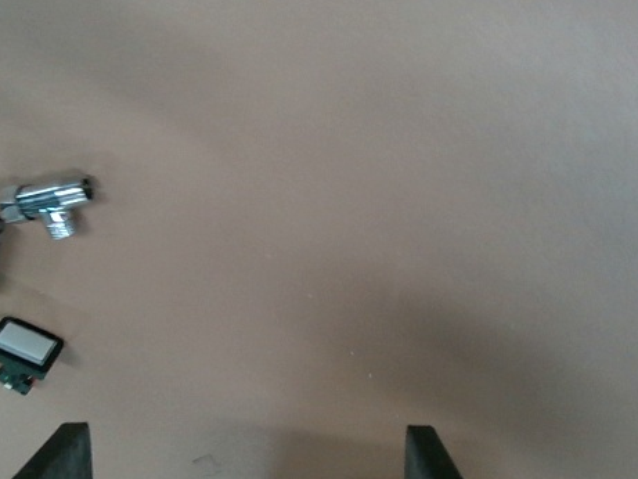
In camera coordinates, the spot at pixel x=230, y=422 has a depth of 44 cm.
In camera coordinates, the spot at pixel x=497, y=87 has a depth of 32 cm.
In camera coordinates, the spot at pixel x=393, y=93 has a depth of 32 cm.
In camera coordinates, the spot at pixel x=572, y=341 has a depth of 40 cm.
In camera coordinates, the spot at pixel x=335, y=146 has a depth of 33 cm.
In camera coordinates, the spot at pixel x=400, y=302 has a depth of 39 cm.
